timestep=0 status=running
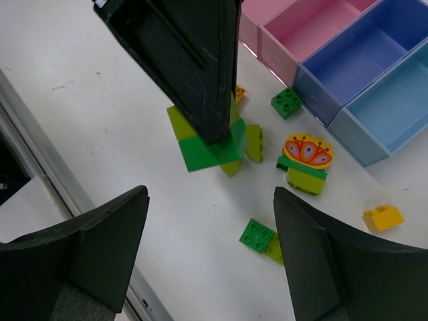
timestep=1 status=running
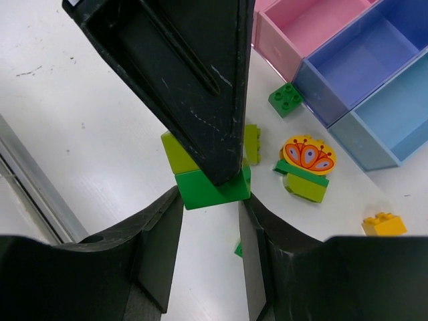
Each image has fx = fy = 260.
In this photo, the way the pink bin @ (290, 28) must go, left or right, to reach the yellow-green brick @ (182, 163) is left.
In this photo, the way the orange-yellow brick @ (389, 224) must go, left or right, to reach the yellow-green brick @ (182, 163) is left.
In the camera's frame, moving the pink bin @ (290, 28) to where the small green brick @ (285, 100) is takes 0.01m to the left, 0.11m down and 0.03m back.
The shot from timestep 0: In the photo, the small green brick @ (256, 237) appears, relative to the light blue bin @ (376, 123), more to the left.
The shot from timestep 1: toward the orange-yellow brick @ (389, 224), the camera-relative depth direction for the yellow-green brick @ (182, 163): farther
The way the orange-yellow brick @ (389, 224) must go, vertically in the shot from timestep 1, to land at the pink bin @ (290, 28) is up.
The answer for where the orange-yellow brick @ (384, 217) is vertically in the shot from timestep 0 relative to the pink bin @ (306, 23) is down.
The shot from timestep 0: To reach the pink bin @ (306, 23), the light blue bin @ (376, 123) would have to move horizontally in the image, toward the left.
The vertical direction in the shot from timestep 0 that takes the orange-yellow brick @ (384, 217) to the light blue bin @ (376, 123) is up.
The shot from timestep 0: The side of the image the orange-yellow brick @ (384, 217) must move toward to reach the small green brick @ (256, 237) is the left.
